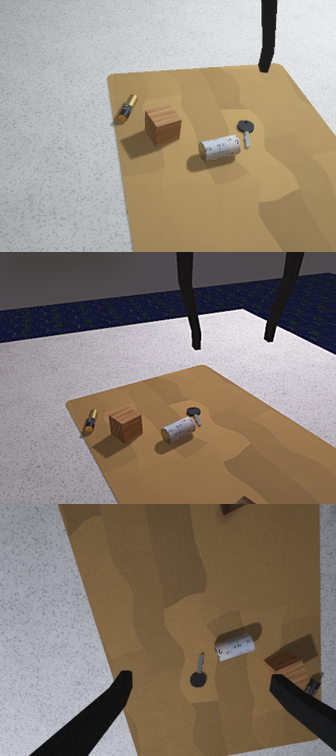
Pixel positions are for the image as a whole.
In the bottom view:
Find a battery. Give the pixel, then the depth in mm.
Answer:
(234, 646), 282 mm

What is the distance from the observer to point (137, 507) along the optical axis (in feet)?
0.841

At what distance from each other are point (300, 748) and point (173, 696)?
24.9 cm

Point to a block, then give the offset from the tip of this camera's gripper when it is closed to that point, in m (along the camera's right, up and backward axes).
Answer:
(288,667), offset (0.137, -0.014, -0.131)

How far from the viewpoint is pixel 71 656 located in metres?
0.311

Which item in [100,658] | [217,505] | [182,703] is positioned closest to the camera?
[217,505]

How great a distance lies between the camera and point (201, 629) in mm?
300

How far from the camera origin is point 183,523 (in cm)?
26.2

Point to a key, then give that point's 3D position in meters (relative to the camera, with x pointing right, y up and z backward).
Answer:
(198, 675), at (0.047, -0.069, -0.316)

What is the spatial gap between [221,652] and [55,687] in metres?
0.259

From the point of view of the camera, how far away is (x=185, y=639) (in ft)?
0.998

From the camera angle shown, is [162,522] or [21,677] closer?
[162,522]

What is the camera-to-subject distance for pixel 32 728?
34.5 centimetres

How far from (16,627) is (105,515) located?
200mm

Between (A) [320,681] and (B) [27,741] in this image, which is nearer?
(A) [320,681]

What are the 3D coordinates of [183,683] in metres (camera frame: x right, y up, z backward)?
(0.024, -0.084, -0.324)

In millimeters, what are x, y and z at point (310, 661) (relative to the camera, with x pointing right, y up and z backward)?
(218, -49, -317)

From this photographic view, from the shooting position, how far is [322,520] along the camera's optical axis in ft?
0.868

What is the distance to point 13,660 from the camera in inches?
12.24

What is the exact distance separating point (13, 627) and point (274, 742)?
0.455 metres
